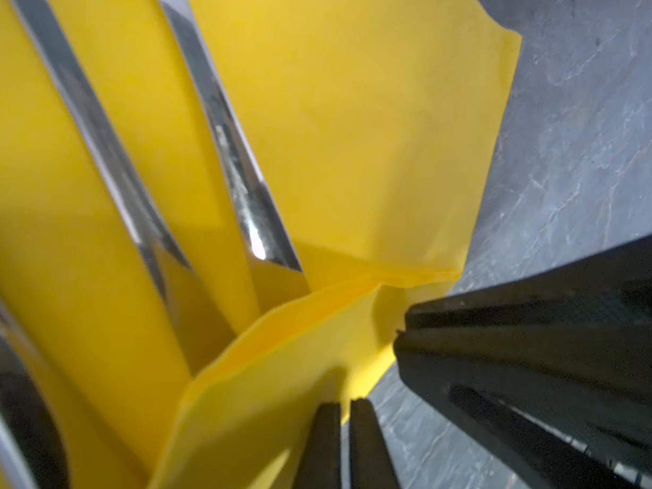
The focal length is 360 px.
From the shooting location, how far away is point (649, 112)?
0.745 ft

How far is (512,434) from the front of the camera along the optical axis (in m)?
0.086

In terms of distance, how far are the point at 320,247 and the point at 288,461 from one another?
0.051 m

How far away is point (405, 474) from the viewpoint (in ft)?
0.448

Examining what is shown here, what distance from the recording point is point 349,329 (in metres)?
0.097

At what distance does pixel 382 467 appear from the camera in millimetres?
73

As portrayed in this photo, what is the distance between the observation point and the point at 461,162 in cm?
12.2

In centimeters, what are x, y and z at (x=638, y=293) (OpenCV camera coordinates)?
(5.8, 0.8, 6.5)

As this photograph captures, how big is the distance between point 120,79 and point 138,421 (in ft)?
0.203

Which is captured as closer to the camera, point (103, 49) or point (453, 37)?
point (103, 49)

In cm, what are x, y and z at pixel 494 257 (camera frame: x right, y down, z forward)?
(7.0, 0.4, 14.6)

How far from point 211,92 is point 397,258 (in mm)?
69

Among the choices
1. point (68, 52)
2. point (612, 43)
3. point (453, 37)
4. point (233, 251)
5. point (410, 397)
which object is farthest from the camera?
point (612, 43)

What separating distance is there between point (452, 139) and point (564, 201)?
9.8cm

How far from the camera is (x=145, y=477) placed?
78 mm

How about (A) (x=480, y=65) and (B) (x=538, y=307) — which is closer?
(B) (x=538, y=307)

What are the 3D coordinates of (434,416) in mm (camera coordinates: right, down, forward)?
(42, 61, 141)

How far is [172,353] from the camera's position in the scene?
78mm

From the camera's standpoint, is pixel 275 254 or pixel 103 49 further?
pixel 275 254

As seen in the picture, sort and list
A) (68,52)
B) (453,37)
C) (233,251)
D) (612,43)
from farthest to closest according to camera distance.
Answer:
(612,43), (453,37), (233,251), (68,52)

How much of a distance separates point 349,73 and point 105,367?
8.1 cm

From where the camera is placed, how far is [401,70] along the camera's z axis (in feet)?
0.326

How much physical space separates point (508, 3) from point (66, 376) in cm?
16.4
